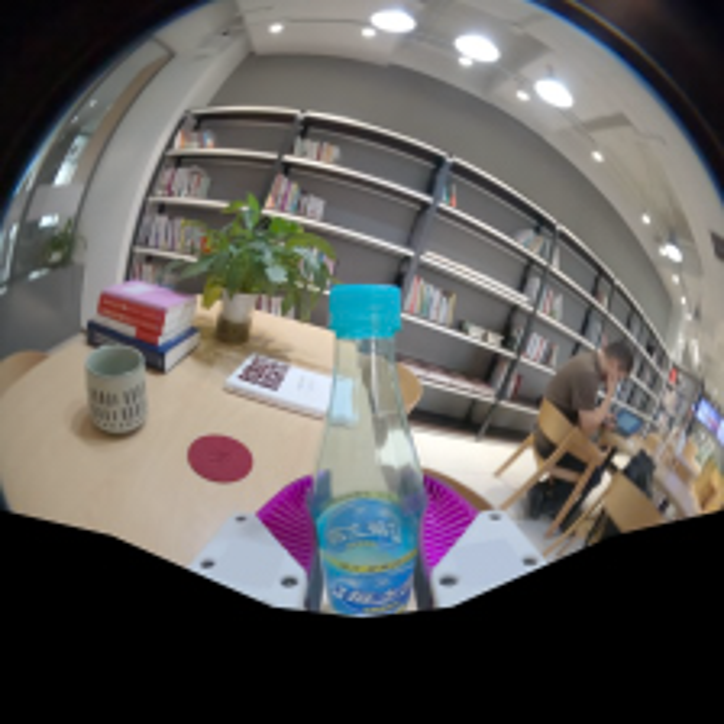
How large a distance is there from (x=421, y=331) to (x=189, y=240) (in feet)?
6.479

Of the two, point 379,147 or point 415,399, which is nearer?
point 415,399

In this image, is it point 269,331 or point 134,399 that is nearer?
point 134,399

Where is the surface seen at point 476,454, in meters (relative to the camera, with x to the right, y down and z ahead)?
(0.909, 0.744, 2.048)

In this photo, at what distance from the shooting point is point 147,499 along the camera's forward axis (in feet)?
0.647

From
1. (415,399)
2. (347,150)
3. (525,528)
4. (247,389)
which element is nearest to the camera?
(247,389)

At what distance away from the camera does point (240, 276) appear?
20.77 inches

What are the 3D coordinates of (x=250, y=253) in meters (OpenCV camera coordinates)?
(-0.234, -0.224, 0.526)

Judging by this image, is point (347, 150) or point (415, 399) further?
point (347, 150)

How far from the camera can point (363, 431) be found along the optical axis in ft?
0.357

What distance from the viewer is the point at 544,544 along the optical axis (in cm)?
110.2

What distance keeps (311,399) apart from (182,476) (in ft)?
0.934

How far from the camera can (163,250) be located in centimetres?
161.1

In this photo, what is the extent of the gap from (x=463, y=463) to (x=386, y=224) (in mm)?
1857

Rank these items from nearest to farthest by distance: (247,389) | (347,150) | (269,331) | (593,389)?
(247,389)
(269,331)
(593,389)
(347,150)

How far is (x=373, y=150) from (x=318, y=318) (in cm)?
142.0

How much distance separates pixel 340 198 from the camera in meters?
1.846

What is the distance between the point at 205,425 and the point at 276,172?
1.784m

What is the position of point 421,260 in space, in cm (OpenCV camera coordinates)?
(39.1, -67.4, 177.8)

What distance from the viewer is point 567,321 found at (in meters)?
2.309

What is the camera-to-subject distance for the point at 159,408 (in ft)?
1.110

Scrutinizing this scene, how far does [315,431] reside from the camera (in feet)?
1.457

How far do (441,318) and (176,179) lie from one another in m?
2.393
